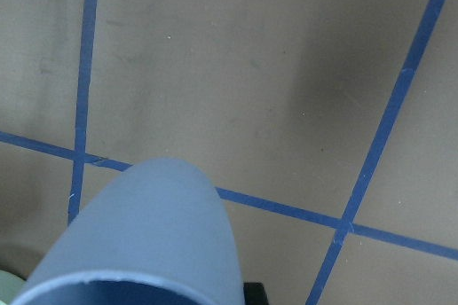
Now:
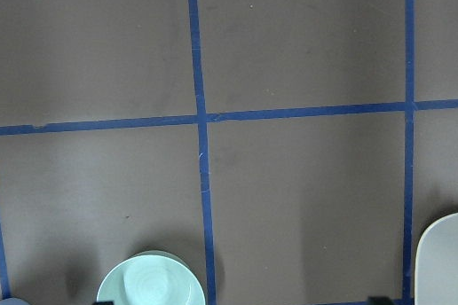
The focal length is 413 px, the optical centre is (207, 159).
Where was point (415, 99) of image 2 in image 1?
[355, 221]
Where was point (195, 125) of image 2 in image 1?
[70, 160]
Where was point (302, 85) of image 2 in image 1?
[212, 158]
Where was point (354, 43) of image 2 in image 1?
[298, 129]
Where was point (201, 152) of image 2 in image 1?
[72, 193]
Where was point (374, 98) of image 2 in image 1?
[301, 203]
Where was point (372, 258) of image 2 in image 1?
out of view
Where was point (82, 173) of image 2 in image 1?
out of view
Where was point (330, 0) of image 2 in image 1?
[282, 62]
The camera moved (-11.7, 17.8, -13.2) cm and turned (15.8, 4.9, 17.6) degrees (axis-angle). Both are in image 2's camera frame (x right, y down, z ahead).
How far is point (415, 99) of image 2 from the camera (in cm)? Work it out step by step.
Match in image 1: (355, 221)
Lens distortion: small
With the camera's turn undone = (355, 221) rotated by (-15.8, -4.9, -17.6) degrees = (355, 294)
Shift in y = 294 - 99 = 195 px
Pixels from centre = 294 - 159 = 135 px
Depth = (focal length · move down - pixels from centre · move ahead) / shift = (413 · 17.8 - 135 · (-13.2)) / 195 = (7351.4 - (-1782)) / 195 = 9133.4 / 195 = 46.8 cm
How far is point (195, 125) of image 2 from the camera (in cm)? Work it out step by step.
Match in image 1: (70, 160)
Lens distortion: small
With the camera's turn undone = (70, 160) rotated by (-15.8, -4.9, -17.6) degrees = (47, 329)
Shift in y = 329 - 125 = 204 px
Pixels from centre = 329 - 159 = 170 px
Depth = (focal length · move down - pixels from centre · move ahead) / shift = (413 · 17.8 - 170 · (-13.2)) / 204 = (7351.4 - (-2244)) / 204 = 9595.4 / 204 = 47.0 cm
